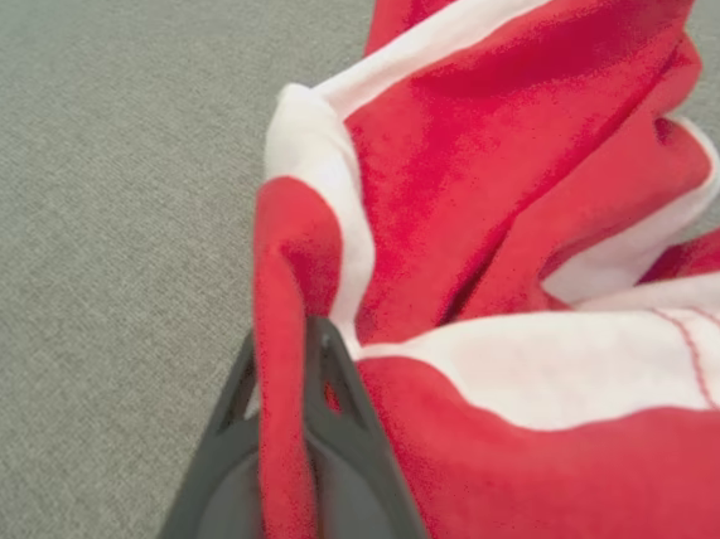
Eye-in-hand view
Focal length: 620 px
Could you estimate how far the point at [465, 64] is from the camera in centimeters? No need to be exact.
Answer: Seen from the camera, the point at [465, 64] lies at a depth of 15 centimetres.
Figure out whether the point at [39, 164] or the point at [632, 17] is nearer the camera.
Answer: Depth-wise, of the point at [632, 17] and the point at [39, 164], the nearer is the point at [632, 17].
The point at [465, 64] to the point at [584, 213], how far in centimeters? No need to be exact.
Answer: The 3D distance between the point at [465, 64] and the point at [584, 213] comes to 5 centimetres.
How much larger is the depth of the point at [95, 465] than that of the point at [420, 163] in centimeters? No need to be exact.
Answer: The extra depth of the point at [95, 465] over the point at [420, 163] is 3 centimetres.
